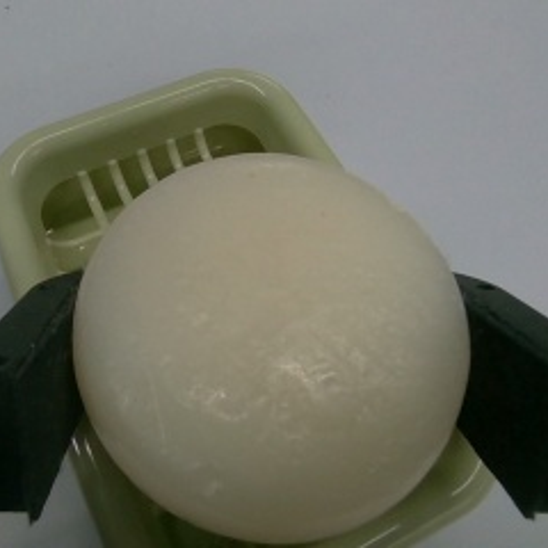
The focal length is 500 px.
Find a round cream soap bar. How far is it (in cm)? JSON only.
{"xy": [270, 325], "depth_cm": 7.0}
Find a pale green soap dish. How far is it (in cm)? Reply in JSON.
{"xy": [83, 165], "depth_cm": 13.4}
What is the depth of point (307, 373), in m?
0.067
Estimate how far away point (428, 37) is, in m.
0.187
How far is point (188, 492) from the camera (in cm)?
6.6
